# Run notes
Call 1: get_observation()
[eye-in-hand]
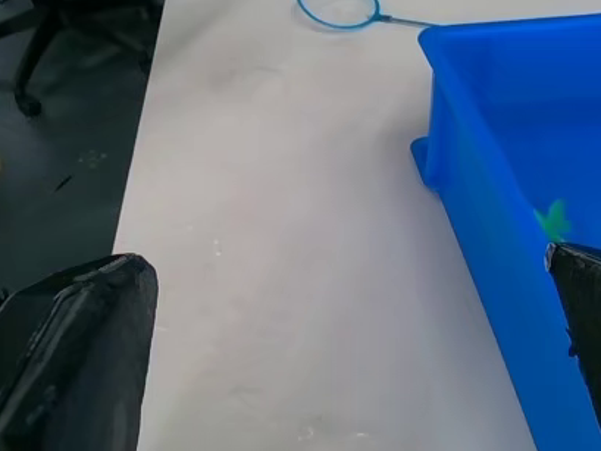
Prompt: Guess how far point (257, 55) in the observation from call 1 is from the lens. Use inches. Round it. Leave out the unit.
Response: 18

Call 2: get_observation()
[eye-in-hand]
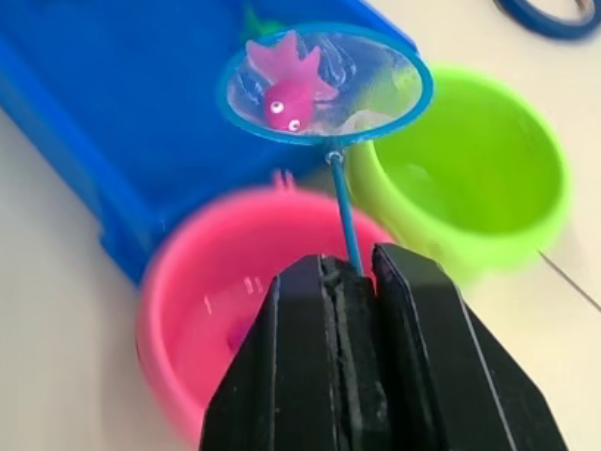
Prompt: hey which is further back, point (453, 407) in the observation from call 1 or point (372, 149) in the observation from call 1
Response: point (372, 149) in the observation from call 1

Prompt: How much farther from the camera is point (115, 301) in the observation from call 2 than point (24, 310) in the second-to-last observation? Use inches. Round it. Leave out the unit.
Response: 9

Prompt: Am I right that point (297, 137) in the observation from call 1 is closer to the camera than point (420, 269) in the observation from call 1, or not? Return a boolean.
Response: False

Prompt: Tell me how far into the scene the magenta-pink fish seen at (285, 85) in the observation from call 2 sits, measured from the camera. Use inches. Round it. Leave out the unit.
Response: 8

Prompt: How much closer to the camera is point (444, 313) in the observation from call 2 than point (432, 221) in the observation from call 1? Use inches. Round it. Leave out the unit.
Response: 10

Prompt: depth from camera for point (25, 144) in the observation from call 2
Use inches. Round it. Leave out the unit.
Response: 13

